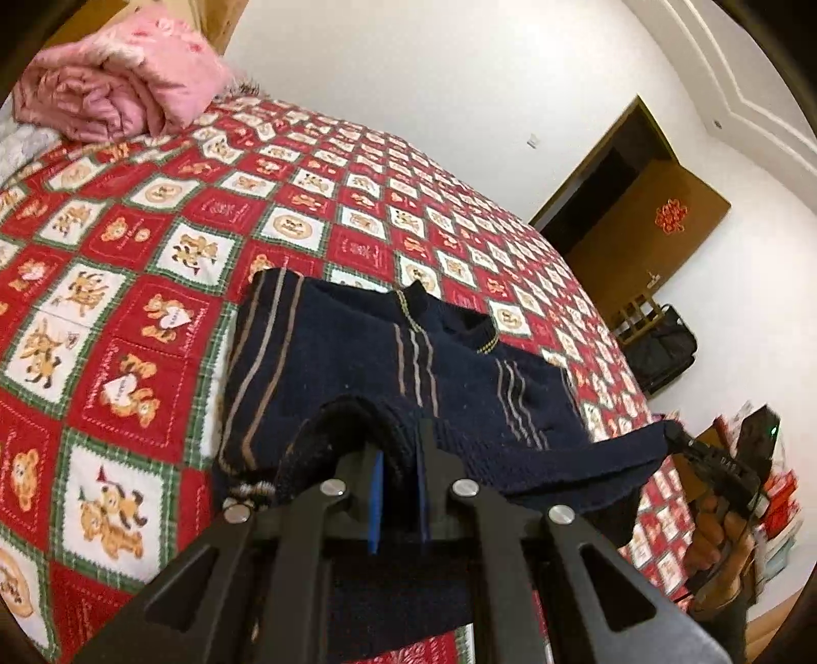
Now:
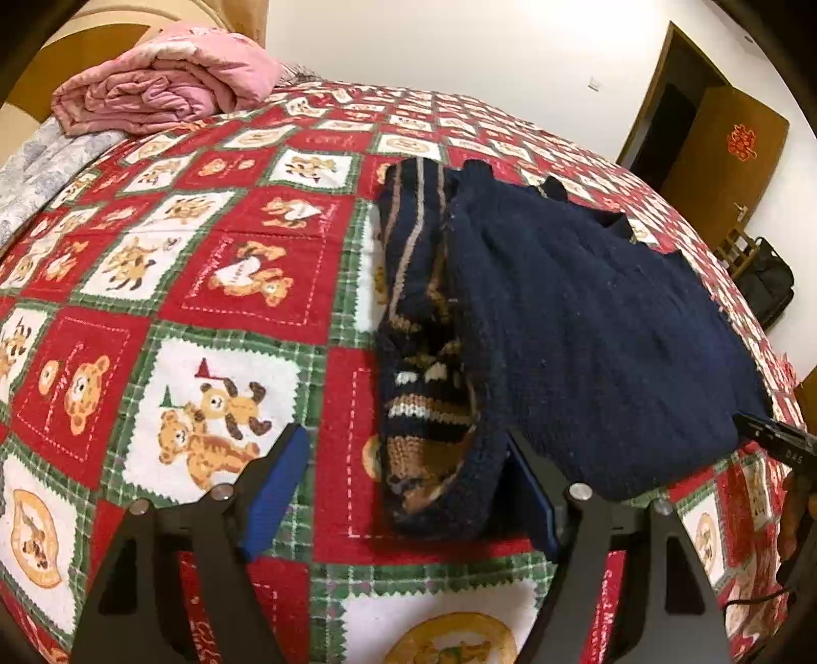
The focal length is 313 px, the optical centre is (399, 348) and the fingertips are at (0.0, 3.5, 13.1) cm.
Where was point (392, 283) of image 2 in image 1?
[225, 424]
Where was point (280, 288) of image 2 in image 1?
[150, 409]
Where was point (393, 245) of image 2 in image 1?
[232, 381]
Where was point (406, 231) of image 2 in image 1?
[246, 367]
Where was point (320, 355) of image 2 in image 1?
[176, 472]
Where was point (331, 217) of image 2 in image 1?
[196, 329]
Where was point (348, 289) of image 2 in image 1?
[198, 415]
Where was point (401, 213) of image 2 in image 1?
[247, 342]
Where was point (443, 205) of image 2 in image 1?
[290, 328]
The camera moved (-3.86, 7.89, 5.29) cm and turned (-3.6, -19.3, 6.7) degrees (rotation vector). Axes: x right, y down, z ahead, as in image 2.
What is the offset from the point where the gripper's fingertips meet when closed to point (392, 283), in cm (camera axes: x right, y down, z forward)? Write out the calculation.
Same point in image 1: (225, 424)
Lens distortion: too large to triangulate
Depth by eye ≈ 15.0 cm
Right of the camera = (x - centre x) × depth / focal length = (392 - 399) × 15.0 / 313 = -0.3 cm
Down from the camera = (y - centre y) × depth / focal length = (283 - 348) × 15.0 / 313 = -3.1 cm
Offset = (right, down, depth) - fingertips = (-0.3, -3.1, 15.0) - (0.0, 3.5, 13.1) = (-0.3, -6.6, 1.9) cm
Between the fingers? no
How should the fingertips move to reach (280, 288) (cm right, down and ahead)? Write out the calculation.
Same point in image 1: (150, 409)
Lens distortion: too large to triangulate
Depth by eye ≈ 15.6 cm
Right of the camera ≈ -6.4 cm
Down from the camera ≈ -3.2 cm
Offset = (right, down, depth) - fingertips = (-6.4, -3.2, 15.6) - (0.0, 3.5, 13.1) = (-6.4, -6.7, 2.5) cm
Between the fingers? no
